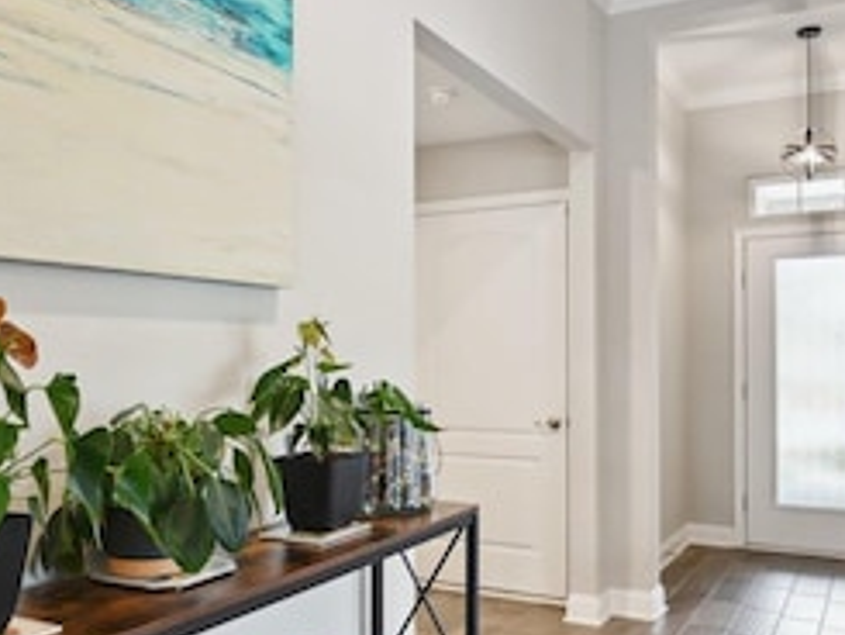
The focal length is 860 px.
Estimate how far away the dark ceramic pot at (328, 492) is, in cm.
162.7
